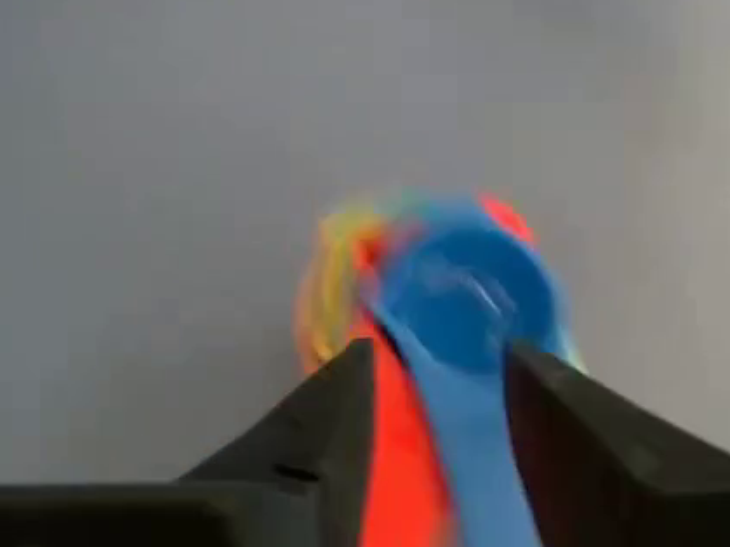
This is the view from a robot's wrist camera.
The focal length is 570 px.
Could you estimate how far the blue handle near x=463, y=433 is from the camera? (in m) 0.139 m
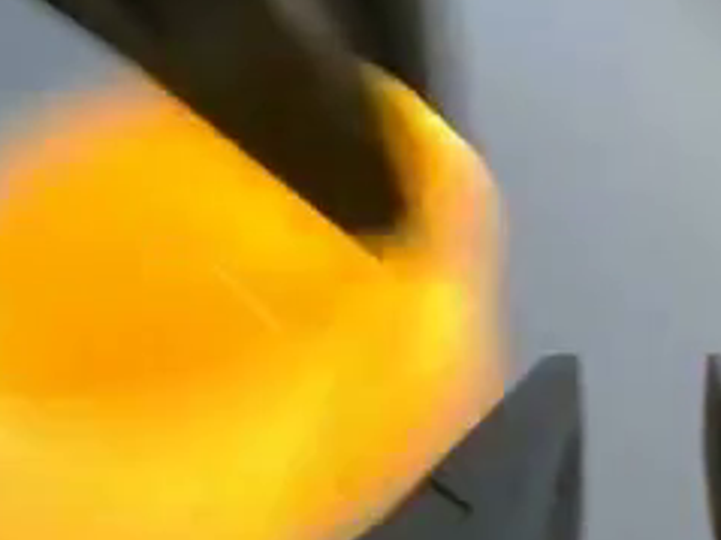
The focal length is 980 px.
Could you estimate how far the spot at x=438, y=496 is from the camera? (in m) 0.074 m
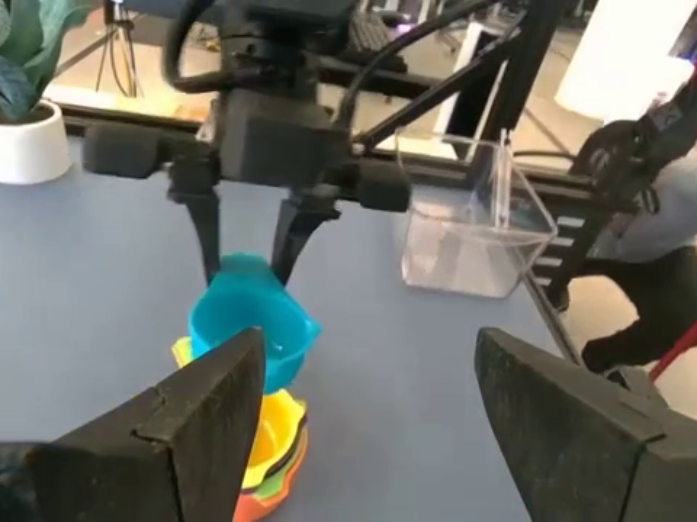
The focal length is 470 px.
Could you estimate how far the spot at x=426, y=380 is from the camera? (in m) 0.421 m
